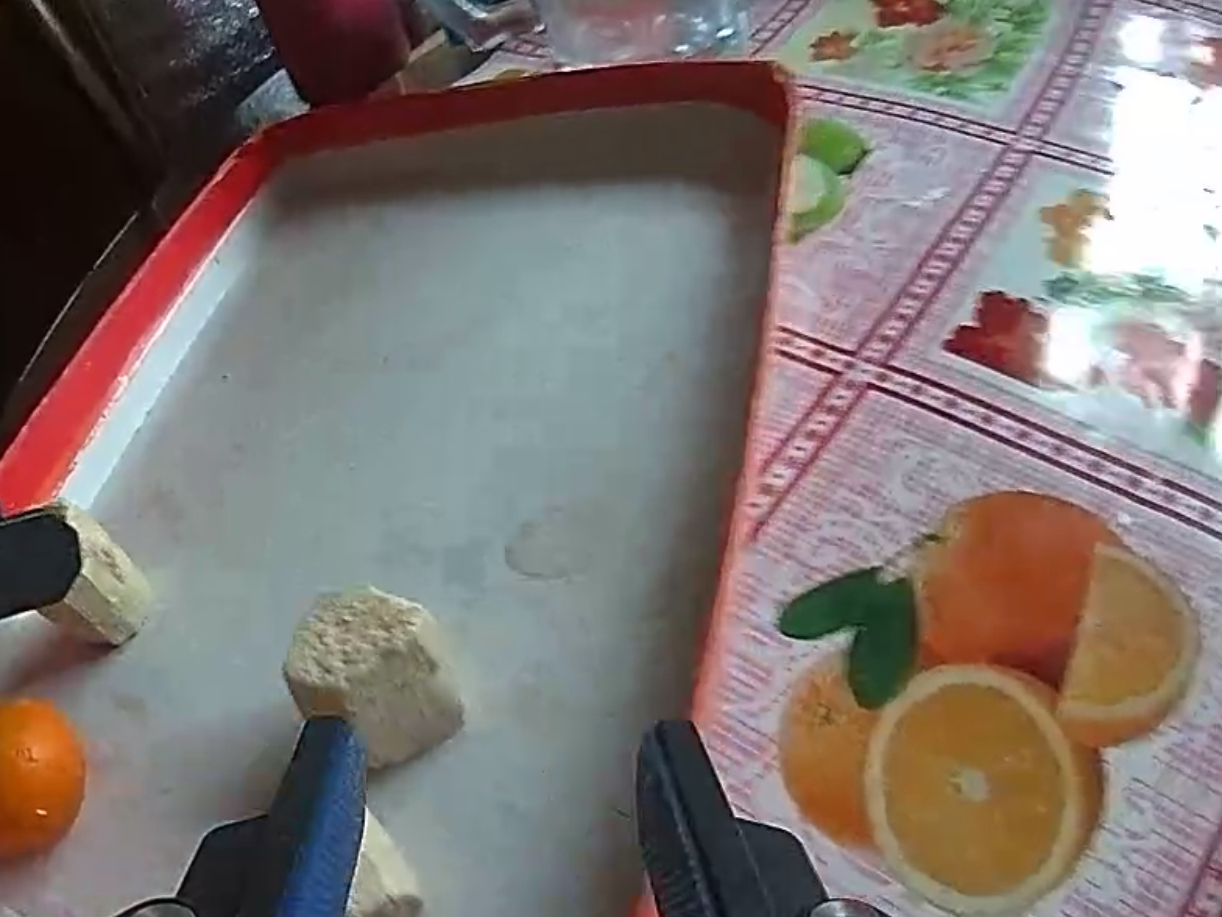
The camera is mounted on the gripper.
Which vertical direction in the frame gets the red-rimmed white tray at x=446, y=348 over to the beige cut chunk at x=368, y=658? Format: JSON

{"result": "down"}

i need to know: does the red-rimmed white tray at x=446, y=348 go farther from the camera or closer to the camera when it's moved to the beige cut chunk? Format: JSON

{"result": "closer"}

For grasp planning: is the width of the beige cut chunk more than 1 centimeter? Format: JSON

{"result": true}

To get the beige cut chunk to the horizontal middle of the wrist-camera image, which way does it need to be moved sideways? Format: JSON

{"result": "right"}

